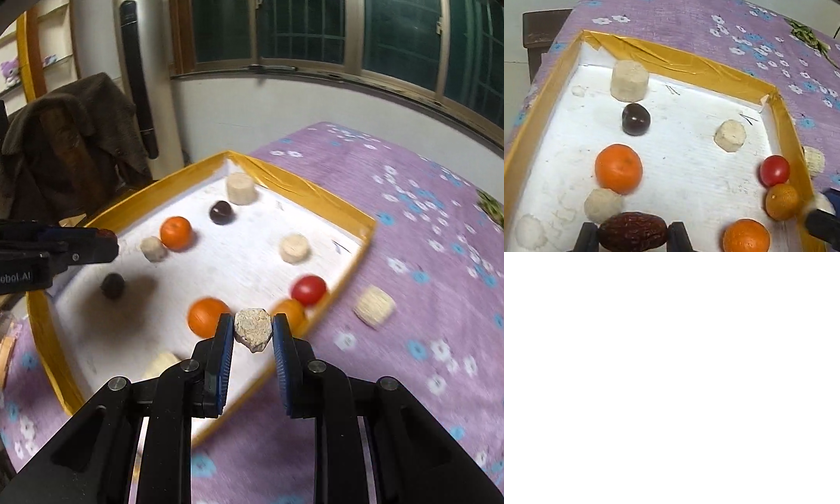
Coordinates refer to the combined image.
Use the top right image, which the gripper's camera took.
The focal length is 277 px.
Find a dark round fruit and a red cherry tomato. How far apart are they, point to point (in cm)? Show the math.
Dark round fruit: pixel (636, 118), depth ≈ 22.7 cm
Red cherry tomato: pixel (774, 171), depth ≈ 22.1 cm
Difference across the image ≈ 12.9 cm
Depth difference = 22.7 - 22.1 = 0.6 cm
Straight-line distance = √(difference across the image² + depth difference²) = √(12.9² + 0.6²) = 12.9 cm
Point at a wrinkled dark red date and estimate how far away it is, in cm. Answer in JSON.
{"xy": [634, 232], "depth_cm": 11.3}
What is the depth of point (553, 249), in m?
0.17
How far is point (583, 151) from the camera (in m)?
0.22
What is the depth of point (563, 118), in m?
0.23
